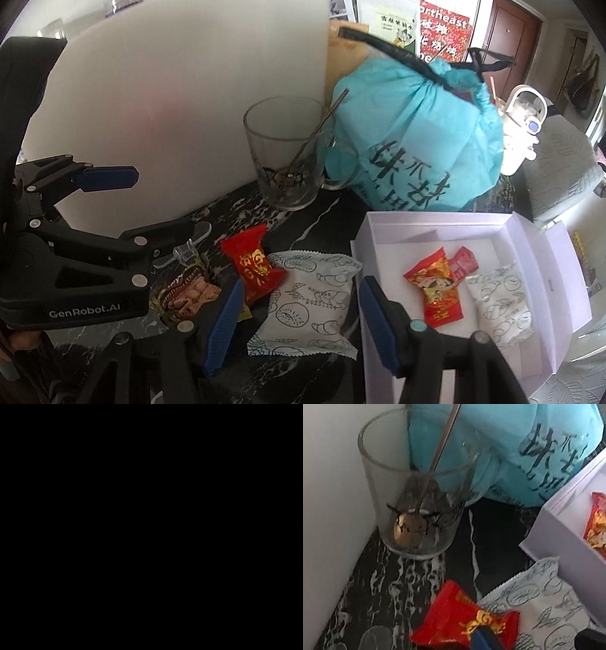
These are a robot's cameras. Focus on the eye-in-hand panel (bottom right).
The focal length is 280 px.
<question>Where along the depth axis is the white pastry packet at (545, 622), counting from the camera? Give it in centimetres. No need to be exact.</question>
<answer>19</answer>
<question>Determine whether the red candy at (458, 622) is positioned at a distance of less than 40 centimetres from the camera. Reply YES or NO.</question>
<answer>YES.</answer>
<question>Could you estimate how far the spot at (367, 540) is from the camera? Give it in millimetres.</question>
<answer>258</answer>
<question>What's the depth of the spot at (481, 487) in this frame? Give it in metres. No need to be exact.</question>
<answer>0.27</answer>
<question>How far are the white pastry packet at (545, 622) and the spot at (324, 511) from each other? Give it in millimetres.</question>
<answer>174</answer>
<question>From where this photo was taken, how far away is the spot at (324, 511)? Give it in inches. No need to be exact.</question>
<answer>7</answer>
